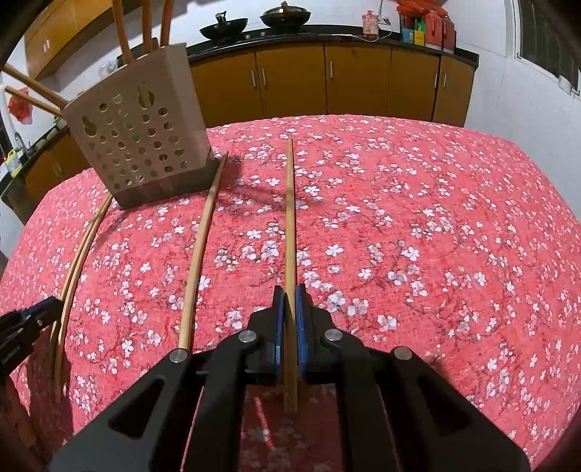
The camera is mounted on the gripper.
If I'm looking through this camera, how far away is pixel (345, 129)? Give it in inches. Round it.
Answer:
Pixel (345, 129) sits about 11in away.
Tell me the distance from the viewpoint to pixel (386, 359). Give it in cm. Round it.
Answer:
7cm from the camera.
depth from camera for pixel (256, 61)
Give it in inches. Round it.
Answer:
Close to 37in.
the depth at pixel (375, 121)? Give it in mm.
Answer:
Depth: 289mm.
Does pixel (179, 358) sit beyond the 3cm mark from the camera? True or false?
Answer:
True.
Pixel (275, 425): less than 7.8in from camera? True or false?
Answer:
True.
